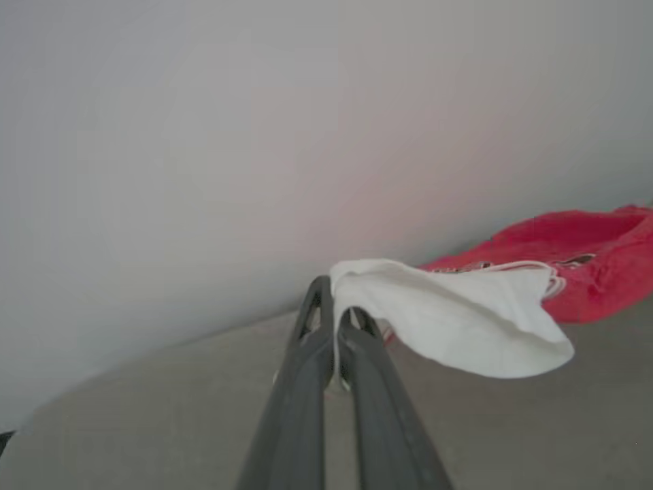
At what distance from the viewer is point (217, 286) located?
0.43 meters

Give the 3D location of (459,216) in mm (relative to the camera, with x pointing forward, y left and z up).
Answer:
(443, -179, 38)

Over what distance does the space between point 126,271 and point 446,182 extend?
387 mm

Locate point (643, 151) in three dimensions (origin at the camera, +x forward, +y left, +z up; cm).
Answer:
(43.7, -44.1, 13.1)

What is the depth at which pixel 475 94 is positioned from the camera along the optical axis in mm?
331

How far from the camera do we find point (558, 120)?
37.4cm

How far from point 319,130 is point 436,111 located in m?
0.12

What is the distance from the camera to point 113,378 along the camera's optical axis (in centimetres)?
35.1

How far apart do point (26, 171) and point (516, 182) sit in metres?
0.52

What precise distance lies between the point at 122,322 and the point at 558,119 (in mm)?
589

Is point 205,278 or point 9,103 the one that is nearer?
point 9,103

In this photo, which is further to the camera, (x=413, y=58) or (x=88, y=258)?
(x=88, y=258)

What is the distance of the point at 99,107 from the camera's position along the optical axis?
0.875ft

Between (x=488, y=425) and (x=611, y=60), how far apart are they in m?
0.39

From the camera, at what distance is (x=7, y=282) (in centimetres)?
35.8

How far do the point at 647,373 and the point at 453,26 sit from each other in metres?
0.34

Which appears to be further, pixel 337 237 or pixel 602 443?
pixel 337 237

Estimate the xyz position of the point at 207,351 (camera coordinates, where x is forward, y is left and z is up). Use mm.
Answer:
(355, 127, -114)

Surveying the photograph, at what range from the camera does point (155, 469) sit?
0.26 metres

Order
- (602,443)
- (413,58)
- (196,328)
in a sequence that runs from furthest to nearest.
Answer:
(196,328) > (413,58) > (602,443)

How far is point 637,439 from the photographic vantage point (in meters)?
0.23

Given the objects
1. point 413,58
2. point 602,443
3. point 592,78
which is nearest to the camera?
point 602,443

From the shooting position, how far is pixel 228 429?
279 millimetres
